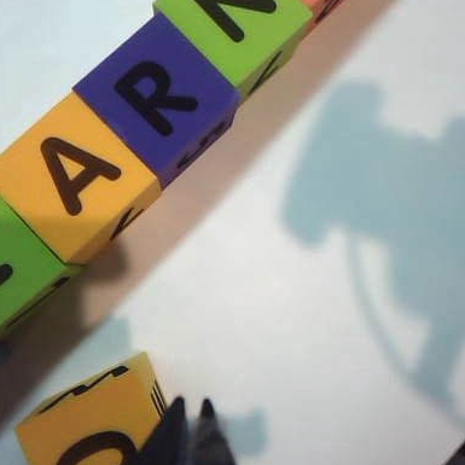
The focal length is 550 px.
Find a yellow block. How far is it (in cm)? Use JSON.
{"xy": [69, 175], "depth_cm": 20.0}
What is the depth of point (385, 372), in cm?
27.7
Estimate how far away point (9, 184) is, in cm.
19.7
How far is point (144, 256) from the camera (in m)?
0.27
